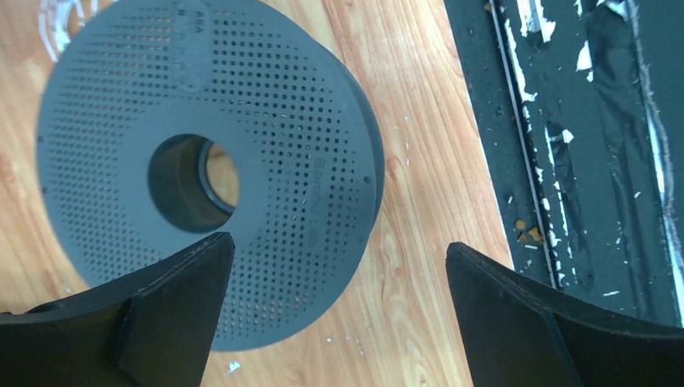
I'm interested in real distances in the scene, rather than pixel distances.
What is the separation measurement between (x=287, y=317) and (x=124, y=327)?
5.29 inches

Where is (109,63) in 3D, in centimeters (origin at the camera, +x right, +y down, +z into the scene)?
(-12.3, -6.9, 19.5)

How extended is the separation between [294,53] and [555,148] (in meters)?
0.17

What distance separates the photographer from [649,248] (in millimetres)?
224

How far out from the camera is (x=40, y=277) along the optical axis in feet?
1.04

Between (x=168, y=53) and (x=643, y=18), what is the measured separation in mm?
252

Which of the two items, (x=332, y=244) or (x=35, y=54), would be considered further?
(x=35, y=54)

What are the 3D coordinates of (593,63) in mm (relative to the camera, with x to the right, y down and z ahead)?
(144, -74, 212)

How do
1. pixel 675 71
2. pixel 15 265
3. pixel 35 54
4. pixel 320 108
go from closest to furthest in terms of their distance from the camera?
pixel 320 108
pixel 675 71
pixel 35 54
pixel 15 265

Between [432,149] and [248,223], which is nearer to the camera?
[248,223]

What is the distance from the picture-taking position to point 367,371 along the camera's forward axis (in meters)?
0.28

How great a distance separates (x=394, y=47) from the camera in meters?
0.23

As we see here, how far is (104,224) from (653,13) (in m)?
0.33

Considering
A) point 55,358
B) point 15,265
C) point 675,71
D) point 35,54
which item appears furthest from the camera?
point 15,265

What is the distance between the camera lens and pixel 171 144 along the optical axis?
0.20m

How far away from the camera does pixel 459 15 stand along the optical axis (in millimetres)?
225

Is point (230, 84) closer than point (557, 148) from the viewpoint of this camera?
Yes

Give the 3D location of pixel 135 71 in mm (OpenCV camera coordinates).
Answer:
(-107, -64, 192)

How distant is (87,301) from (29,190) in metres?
0.30

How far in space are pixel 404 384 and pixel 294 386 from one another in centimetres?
8.6

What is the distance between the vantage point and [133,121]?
0.20 metres

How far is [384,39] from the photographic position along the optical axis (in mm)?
231

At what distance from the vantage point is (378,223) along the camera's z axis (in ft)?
0.83
